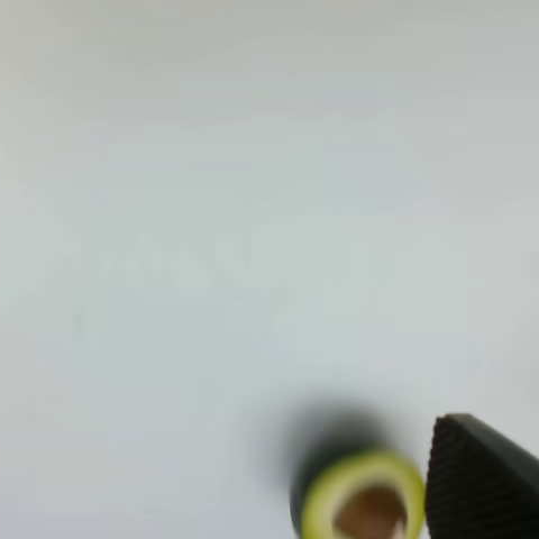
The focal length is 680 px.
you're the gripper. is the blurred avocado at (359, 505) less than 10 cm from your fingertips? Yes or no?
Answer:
No
